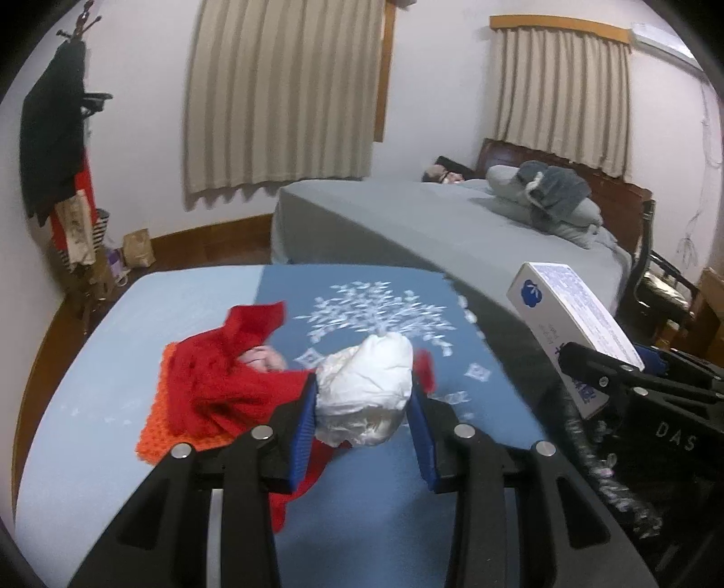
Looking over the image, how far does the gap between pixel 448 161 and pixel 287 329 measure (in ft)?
9.943

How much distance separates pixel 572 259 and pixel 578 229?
476 mm

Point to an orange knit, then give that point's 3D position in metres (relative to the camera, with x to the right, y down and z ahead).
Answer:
(154, 434), at (-0.171, 0.104, 0.164)

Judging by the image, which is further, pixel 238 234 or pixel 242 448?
pixel 238 234

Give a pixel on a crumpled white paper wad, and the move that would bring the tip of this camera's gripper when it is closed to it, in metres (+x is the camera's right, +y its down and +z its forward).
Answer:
(367, 389), offset (0.002, -0.006, -0.033)

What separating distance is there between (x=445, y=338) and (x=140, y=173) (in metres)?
2.122

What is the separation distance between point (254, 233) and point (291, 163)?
63.1cm

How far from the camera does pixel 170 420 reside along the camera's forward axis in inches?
6.90

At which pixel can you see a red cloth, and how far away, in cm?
(226,376), 21.9 cm

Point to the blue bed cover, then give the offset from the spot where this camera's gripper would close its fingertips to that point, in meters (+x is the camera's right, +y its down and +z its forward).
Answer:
(385, 308), offset (0.034, -0.036, 0.266)

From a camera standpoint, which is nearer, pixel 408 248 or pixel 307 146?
pixel 408 248

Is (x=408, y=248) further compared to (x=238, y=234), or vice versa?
(x=238, y=234)

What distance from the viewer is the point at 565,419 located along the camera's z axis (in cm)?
21.5

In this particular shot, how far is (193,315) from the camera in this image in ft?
1.116

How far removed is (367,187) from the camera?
59.94 inches

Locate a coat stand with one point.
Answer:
[59, 149]

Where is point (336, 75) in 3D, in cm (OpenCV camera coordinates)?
(-19.9, -185.4, 161.9)

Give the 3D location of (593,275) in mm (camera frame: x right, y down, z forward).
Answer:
(911, -131, 801)

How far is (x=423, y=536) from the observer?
5.84 inches

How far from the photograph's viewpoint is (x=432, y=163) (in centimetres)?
274.5

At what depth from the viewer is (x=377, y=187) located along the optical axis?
1.587m

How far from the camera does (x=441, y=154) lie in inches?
107.84

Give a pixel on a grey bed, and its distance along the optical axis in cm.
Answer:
[430,226], 95.9 cm
